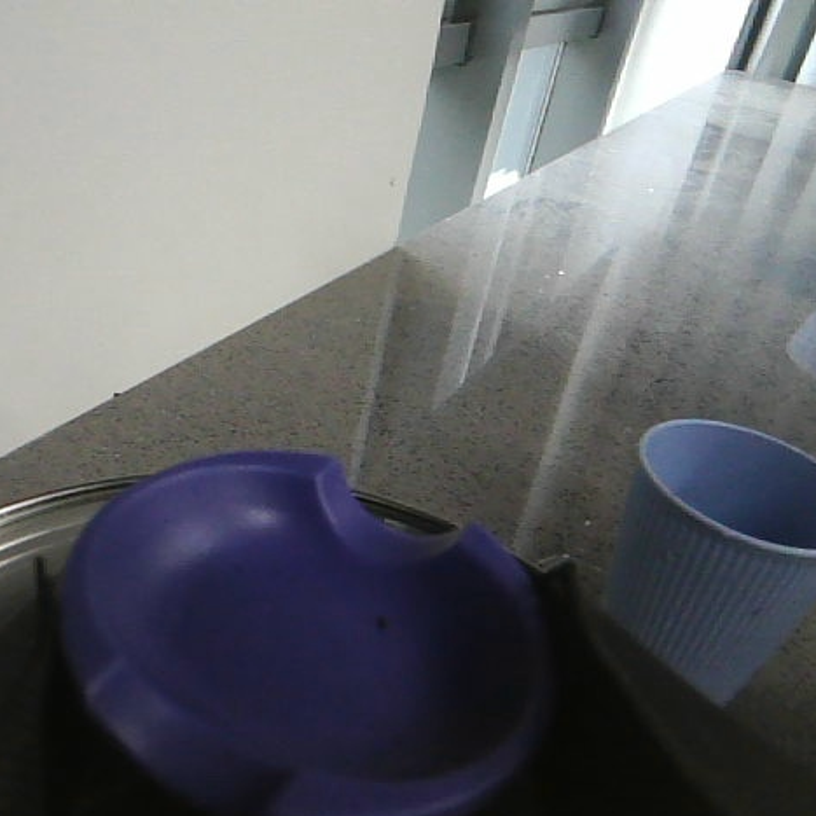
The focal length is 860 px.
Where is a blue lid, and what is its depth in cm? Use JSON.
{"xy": [299, 649], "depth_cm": 11.6}
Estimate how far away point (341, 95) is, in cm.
59.7
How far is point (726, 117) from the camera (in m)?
1.556
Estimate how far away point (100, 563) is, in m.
0.110
